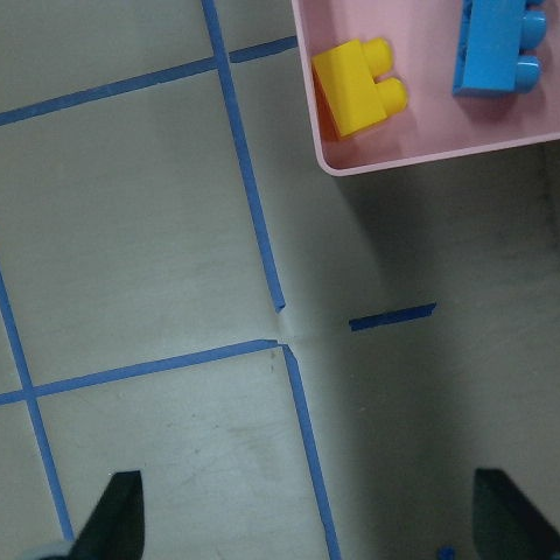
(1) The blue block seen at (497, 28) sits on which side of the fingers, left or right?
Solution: right
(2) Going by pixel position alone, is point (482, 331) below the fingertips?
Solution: no
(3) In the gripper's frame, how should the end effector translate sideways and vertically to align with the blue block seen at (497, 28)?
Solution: 15.1 centimeters right, 21.4 centimeters up
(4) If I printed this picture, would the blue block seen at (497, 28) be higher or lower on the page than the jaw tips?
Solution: higher
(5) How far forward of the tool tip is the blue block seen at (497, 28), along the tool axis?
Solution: 25.8 centimeters
